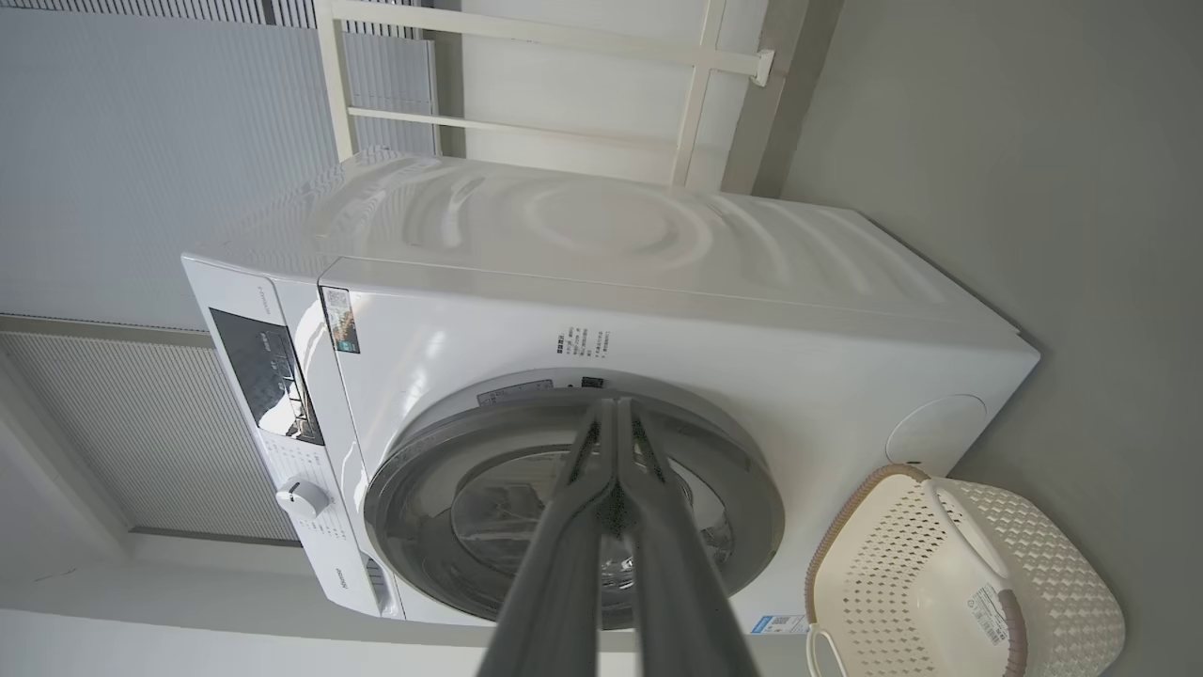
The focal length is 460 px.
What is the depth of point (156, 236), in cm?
132.8
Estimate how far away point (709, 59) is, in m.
1.005
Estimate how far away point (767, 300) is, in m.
0.435
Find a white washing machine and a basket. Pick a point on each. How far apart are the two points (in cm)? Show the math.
White washing machine: pixel (445, 297), depth ≈ 37.5 cm
Basket: pixel (954, 589), depth ≈ 52.3 cm
Gap across the image ≈ 62.5 cm
Depth gap = 52.3 − 37.5 = 14.8 cm
Straight-line distance = √(gap across the image² + depth gap²) = √(62.5² + 14.8²) = 64.2 cm
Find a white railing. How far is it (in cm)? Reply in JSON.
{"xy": [699, 55], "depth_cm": 99.6}
